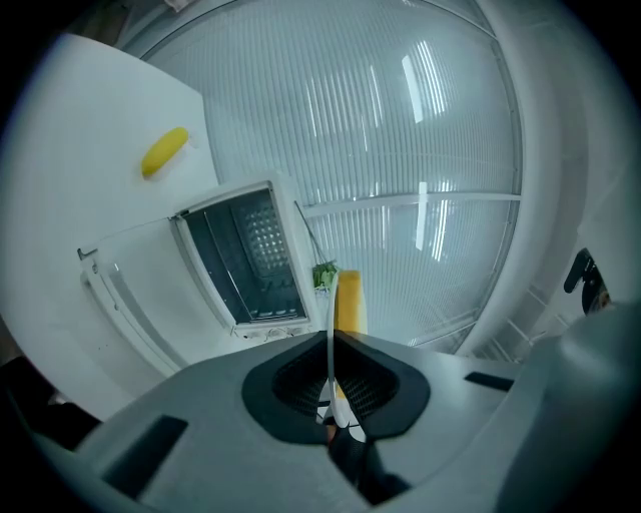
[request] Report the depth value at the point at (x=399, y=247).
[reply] Roughly 62.7 centimetres from the viewpoint.
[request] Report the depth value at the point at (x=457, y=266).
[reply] Roughly 70.5 centimetres from the viewpoint.
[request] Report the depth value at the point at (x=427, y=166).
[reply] Roughly 47.6 centimetres from the viewpoint.
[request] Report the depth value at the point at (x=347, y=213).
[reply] Roughly 55.0 centimetres from the viewpoint.
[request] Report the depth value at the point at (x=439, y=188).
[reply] Roughly 51.3 centimetres from the viewpoint.
